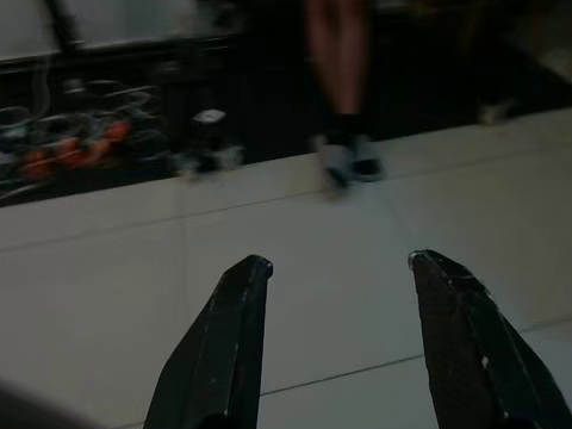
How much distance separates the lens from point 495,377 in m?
0.07

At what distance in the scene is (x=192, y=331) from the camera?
0.275 feet

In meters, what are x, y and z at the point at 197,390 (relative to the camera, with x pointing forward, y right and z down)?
(0.072, -0.013, 0.025)

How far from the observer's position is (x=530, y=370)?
7.2cm

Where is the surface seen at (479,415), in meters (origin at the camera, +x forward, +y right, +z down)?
(0.073, 0.029, 0.030)

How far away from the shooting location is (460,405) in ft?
0.26

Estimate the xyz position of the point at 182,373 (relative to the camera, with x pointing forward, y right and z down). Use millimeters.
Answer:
(76, -16, 24)

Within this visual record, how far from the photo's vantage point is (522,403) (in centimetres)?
6.7

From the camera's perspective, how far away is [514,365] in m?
0.07

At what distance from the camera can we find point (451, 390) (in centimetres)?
8.5

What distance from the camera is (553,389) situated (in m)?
0.07

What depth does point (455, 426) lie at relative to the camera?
0.08m
